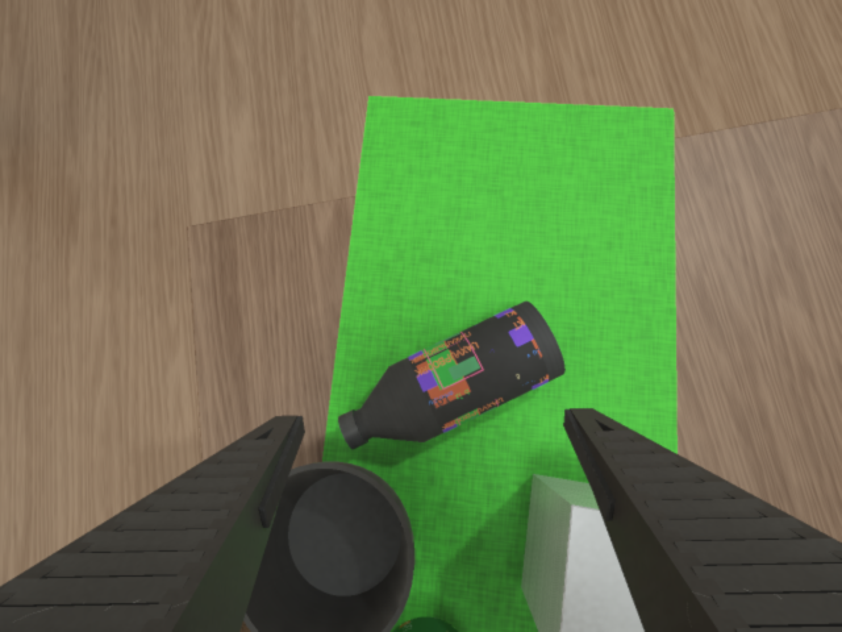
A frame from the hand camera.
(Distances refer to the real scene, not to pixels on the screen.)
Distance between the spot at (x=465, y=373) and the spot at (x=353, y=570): 198mm
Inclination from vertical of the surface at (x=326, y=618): 12 degrees
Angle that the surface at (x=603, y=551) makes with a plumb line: 90 degrees
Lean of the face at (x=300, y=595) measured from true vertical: 14 degrees
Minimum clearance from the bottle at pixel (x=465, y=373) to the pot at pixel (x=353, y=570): 11mm
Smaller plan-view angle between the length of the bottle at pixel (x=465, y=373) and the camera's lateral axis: 25 degrees
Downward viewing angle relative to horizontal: 78 degrees
